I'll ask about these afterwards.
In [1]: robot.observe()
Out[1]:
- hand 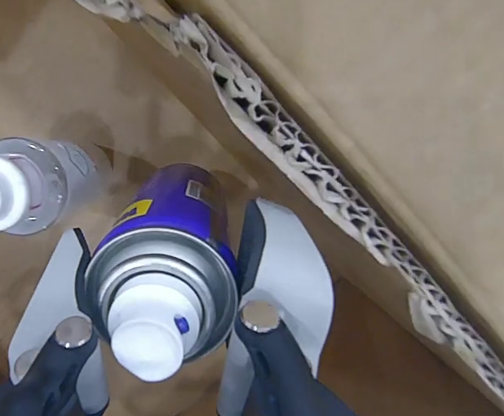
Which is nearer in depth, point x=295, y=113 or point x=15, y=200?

Point x=295, y=113

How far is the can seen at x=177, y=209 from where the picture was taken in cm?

11.0 cm

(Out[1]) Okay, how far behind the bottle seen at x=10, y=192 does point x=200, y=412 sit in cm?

12.9 cm

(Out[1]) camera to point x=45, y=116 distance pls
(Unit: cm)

22.2 cm

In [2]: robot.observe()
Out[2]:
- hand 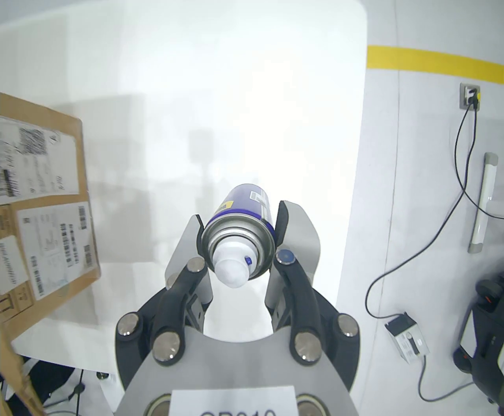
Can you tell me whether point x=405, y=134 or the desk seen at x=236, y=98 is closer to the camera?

The desk seen at x=236, y=98

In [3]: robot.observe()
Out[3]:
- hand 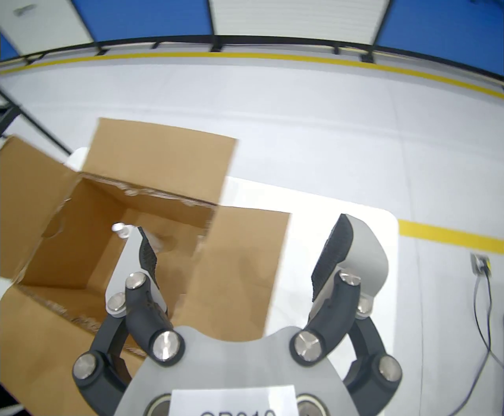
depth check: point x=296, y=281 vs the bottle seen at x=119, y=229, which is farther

Point x=296, y=281

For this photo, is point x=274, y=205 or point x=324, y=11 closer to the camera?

Point x=274, y=205

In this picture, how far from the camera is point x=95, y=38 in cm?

185.5 cm

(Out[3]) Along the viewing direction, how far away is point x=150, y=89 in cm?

160.7 cm

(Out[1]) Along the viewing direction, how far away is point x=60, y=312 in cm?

9.1 cm

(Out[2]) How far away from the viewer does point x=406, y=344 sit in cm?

91.6 cm

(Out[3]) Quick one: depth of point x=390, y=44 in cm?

149.0 cm

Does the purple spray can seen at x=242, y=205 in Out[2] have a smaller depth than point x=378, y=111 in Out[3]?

Yes

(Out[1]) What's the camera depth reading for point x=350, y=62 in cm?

8.2 cm

